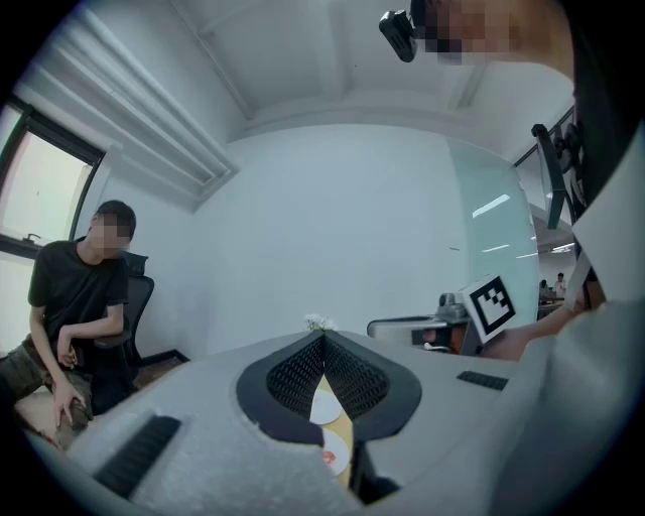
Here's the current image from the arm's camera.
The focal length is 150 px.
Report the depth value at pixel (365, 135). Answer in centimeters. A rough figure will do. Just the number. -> 108
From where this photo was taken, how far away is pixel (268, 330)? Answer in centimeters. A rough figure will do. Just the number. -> 97
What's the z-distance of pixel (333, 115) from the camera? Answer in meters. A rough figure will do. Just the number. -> 1.36
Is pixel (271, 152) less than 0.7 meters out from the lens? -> no
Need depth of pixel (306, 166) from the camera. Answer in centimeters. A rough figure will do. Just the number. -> 112
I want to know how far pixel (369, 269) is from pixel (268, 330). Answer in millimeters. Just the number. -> 801
